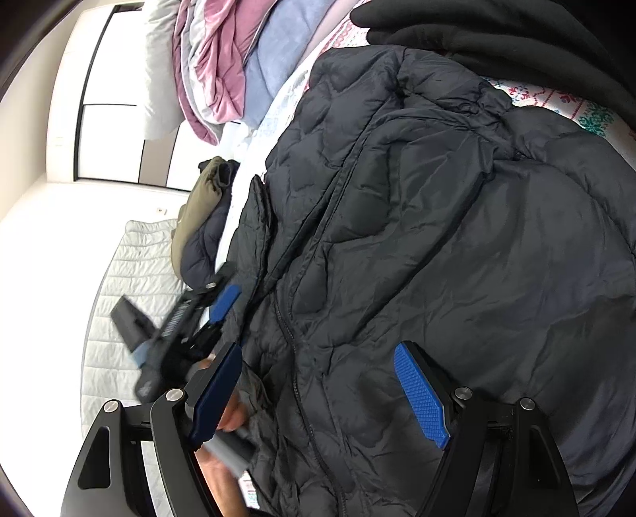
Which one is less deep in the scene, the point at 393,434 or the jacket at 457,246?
the jacket at 457,246

